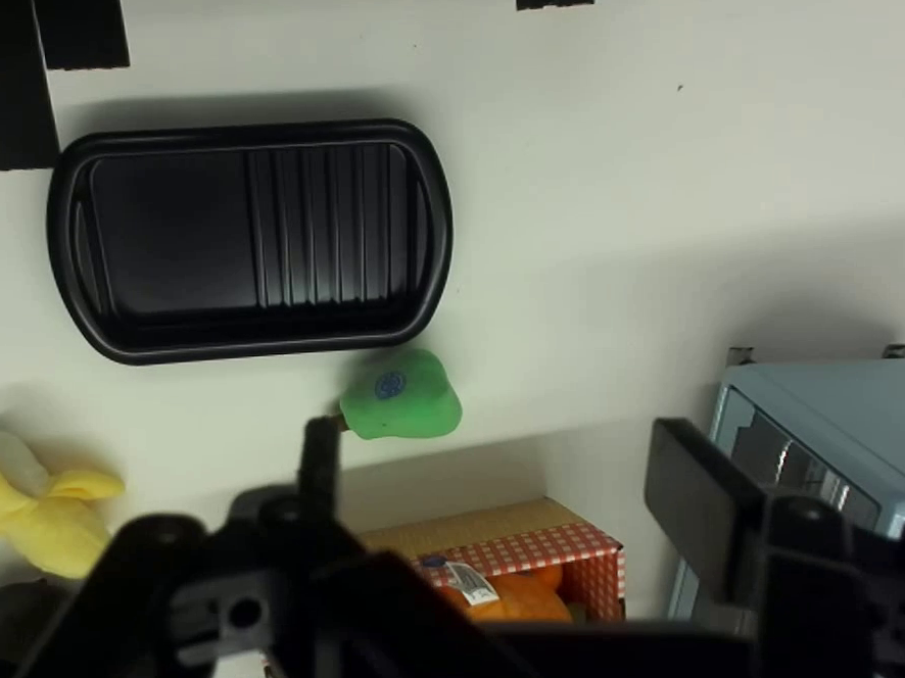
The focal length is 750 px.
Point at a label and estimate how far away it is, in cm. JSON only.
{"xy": [469, 583], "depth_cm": 51.0}
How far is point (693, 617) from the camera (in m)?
0.630
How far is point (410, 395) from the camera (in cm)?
50.8
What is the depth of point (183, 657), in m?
0.112
